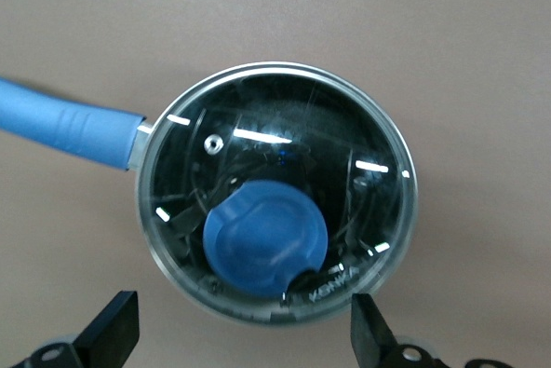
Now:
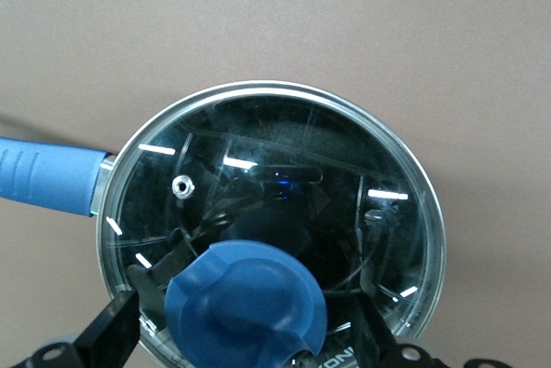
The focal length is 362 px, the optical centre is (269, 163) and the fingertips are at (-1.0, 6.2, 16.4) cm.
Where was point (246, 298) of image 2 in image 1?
[266, 227]
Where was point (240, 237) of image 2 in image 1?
[264, 179]
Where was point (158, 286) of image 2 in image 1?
[176, 234]
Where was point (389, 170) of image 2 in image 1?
[375, 144]
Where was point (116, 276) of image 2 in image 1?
[150, 221]
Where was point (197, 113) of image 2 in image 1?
[227, 85]
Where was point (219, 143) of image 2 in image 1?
[234, 115]
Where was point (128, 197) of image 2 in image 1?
[160, 156]
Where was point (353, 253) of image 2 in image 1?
[342, 213]
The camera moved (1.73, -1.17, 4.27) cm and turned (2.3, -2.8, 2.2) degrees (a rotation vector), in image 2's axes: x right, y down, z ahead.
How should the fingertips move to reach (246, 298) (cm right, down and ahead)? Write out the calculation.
Match in image 1: (266, 227)
Lens distortion: small
Without the rotation = (266, 227) rotated by (-2.3, 2.8, -2.2) degrees = (287, 242)
Shift in y = 242 - 298 = -56 px
Pixels from centre = 242 - 163 = 79 px
Depth = (focal length * move down - pixels from centre * move ahead) / shift = (362 * (-1.17) - 79 * 4.27) / (-56) = (-423.54 - 337.33) / (-56) = -760.87 / (-56) = 13.6 cm
Right of the camera = (x - centre x) * depth / focal length = (246 - 269) * 13.6 / 362 = -0.9 cm
Down from the camera = (y - centre y) * depth / focal length = (298 - 163) * 13.6 / 362 = 5.1 cm
Offset = (right, down, depth) - fingertips = (-0.9, 5.1, 13.6) - (-1.0, 6.2, 16.4) = (0.1, -1.1, -2.8) cm
Between the fingers? maybe
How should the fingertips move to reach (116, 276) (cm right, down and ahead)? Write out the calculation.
Match in image 1: (150, 221)
Lens distortion: small
Without the rotation = (150, 221) rotated by (-2.3, 2.8, -2.2) degrees = (171, 239)
Shift in x = 171 - 116 = 55 px
Pixels from centre = 171 - 269 = -98 px
Depth = (focal length * move right - pixels from centre * move ahead) / shift = (362 * 1.73 - (-98) * 4.27) / 55 = (626.26 - (-418.46)) / 55 = 1044.72 / 55 = 19.0 cm
Right of the camera = (x - centre x) * depth / focal length = (116 - 269) * 19.0 / 362 = -8.0 cm
Down from the camera = (y - centre y) * depth / focal length = (276 - 163) * 19.0 / 362 = 5.9 cm
Offset = (right, down, depth) - fingertips = (-8.0, 5.9, 19.0) - (-1.0, 6.2, 16.4) = (-7.0, -0.3, 2.6) cm
Between the fingers? no
